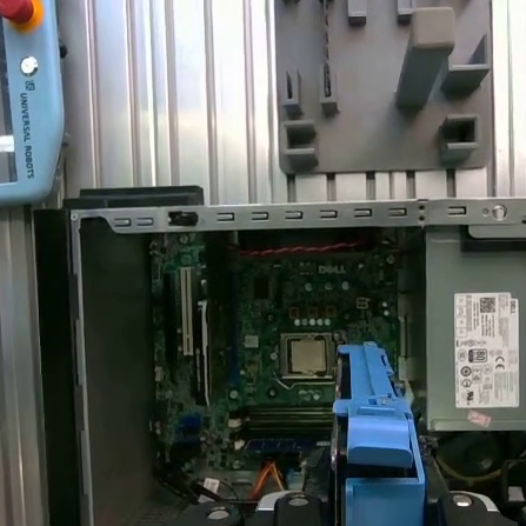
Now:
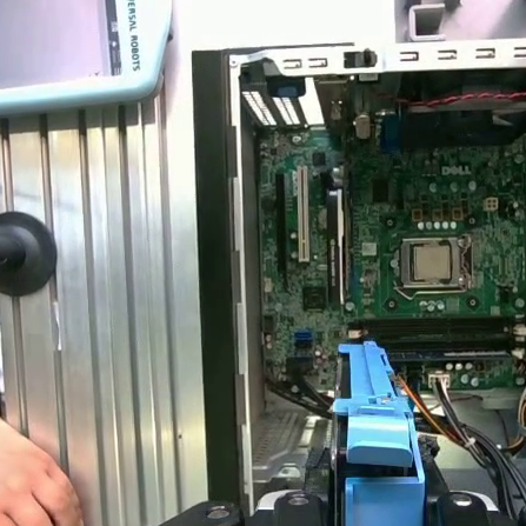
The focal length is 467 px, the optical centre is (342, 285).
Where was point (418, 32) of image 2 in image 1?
[293, 142]
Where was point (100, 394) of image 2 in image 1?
[9, 469]
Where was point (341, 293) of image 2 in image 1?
[206, 398]
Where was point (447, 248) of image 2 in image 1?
[322, 343]
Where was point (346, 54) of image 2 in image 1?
[170, 214]
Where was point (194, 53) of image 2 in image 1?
[36, 211]
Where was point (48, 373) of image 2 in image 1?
out of view
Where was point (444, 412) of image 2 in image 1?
hidden
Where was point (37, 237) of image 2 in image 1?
out of view
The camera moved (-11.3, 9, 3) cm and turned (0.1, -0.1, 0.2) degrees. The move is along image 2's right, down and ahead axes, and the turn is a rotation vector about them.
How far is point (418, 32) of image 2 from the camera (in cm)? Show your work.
In image 1: (293, 142)
Lens distortion: small
Corrected for the turn = (293, 142) rotated by (-0.1, 0.1, -0.2) degrees = (293, 143)
Disparity in x = 293 - 418 = -125 px
Pixels from centre = 293 - 342 = -49 px
Depth = (focal length * move right - pixels from centre * move ahead) / disparity = (467 * (-11.3) - (-49) * 3) / (-125) = (-5277.1 - (-147)) / (-125) = -5130.1 / (-125) = 41.0 cm
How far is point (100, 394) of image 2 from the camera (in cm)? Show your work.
In image 1: (9, 469)
Lens distortion: too large to triangulate
Depth ~ 46.4 cm
